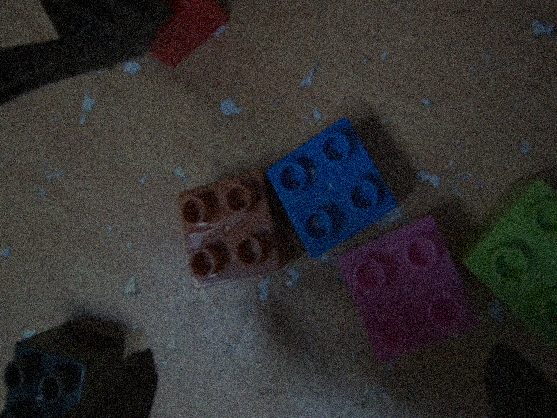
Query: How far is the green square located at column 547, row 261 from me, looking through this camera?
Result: About 0.097 meters.
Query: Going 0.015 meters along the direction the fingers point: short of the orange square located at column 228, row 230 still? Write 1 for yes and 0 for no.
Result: 1
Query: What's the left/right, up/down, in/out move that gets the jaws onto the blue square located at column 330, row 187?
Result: Right by 0.005 meters / up by 0.034 meters / forward by 0.033 meters.
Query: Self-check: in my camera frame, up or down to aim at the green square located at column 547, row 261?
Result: Up.
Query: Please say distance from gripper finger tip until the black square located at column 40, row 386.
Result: About 0.099 meters.
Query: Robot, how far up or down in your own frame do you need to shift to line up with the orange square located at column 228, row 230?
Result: Up by 0.019 meters.
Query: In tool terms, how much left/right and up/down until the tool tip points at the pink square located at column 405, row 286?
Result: Right by 0.027 meters / up by 0.012 meters.
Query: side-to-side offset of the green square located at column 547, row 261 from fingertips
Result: Right by 0.065 meters.
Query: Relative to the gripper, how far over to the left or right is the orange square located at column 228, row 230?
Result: Left by 0.029 meters.
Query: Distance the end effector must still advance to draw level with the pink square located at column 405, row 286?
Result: About 0.016 meters.
